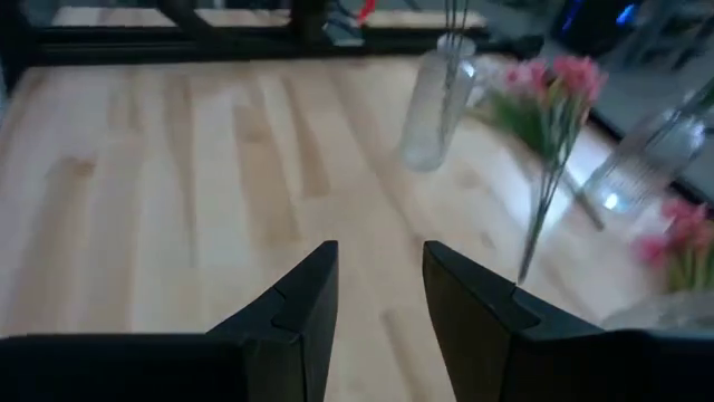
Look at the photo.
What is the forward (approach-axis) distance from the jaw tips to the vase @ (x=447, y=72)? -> 253 millimeters
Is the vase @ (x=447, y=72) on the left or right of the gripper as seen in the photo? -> right
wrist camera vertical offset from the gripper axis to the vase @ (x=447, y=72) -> up by 46 millimeters
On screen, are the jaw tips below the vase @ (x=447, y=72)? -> yes
